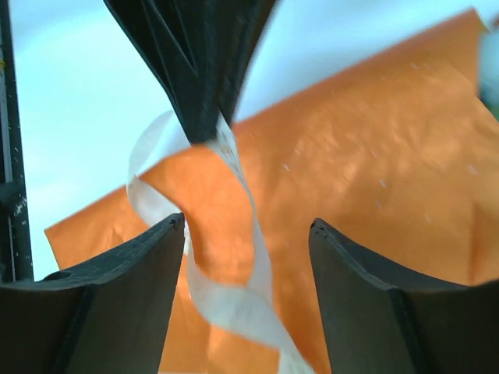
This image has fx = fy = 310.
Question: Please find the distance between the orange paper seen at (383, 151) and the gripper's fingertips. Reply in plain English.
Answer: The orange paper seen at (383, 151) lies roughly 11.4 centimetres from the fingertips.

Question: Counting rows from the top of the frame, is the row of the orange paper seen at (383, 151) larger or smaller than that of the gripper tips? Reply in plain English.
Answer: The row number is smaller for the orange paper seen at (383, 151).

